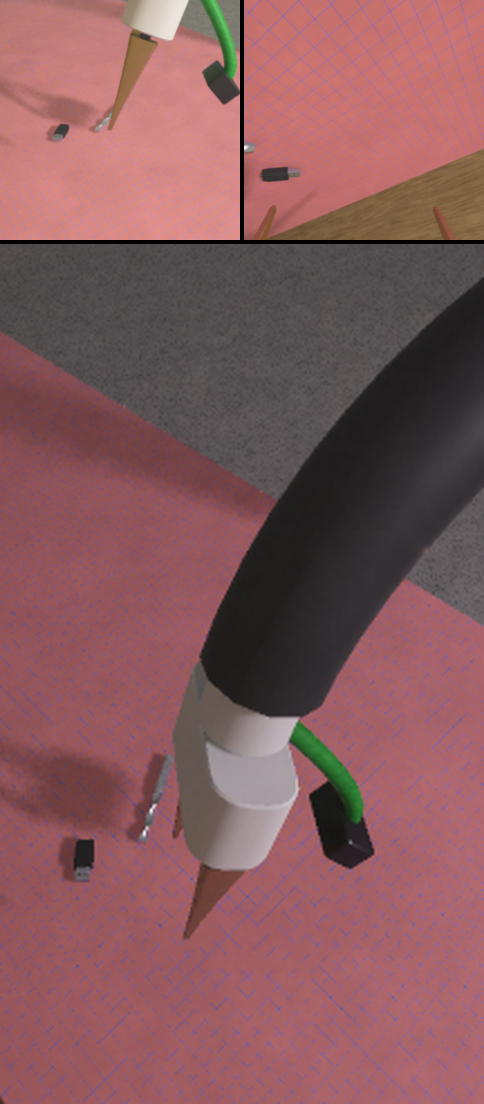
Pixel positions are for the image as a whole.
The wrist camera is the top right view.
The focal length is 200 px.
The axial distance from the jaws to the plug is 80 mm.
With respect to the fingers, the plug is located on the left.
